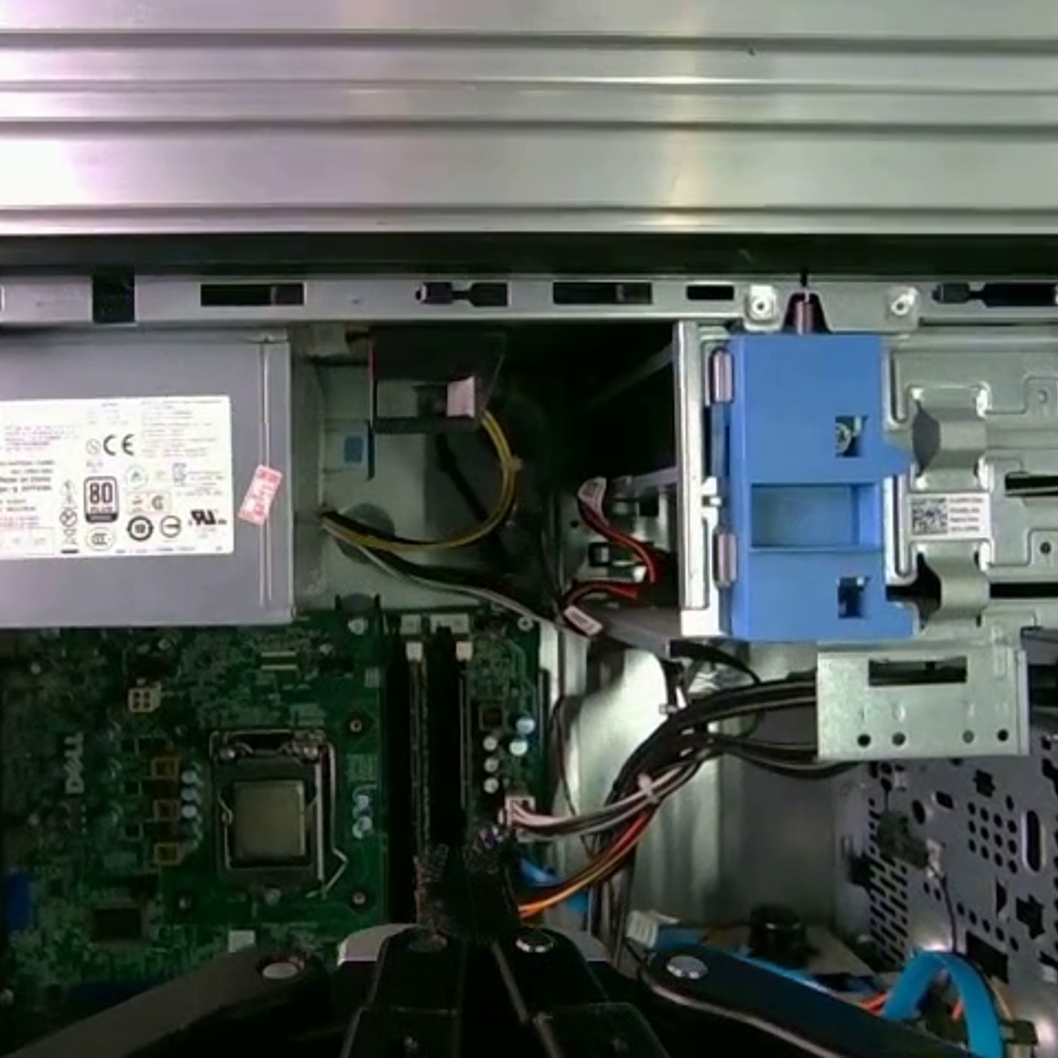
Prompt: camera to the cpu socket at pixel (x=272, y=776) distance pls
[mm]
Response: Around 373 millimetres

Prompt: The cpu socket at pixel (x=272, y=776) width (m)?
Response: Around 0.048 metres

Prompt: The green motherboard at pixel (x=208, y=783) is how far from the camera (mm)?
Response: Around 375 millimetres

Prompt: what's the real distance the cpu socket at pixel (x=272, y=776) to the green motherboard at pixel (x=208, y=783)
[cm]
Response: Around 2.8 centimetres

